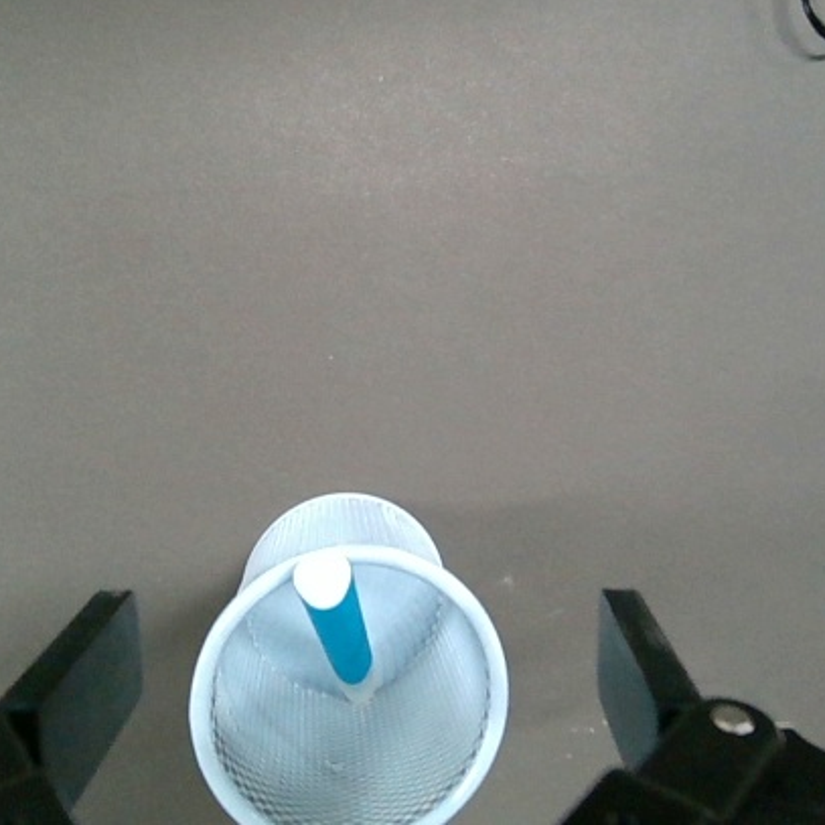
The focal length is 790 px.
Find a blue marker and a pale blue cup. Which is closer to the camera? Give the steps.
Blue marker: at (341, 619), depth ≈ 21.6 cm
Pale blue cup: at (349, 787), depth ≈ 24.8 cm
Comparison: 21.6 < 24.8
Answer: blue marker
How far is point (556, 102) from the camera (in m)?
0.328
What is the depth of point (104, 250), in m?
0.302
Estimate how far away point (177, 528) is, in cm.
30.5
